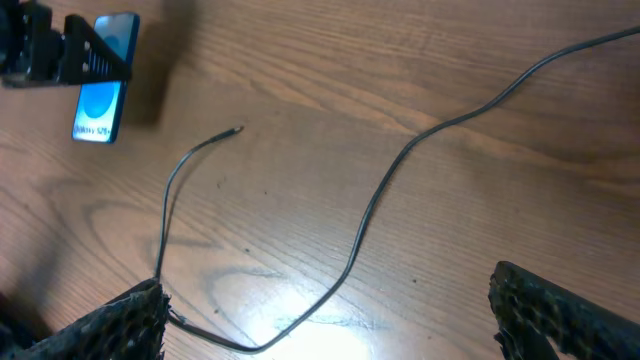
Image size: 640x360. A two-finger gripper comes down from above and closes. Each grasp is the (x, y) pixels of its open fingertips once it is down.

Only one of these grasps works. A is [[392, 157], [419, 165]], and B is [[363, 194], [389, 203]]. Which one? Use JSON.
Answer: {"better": "B", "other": "slips"}

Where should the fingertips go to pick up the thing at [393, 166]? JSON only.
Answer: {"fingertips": [[363, 192], [388, 204]]}

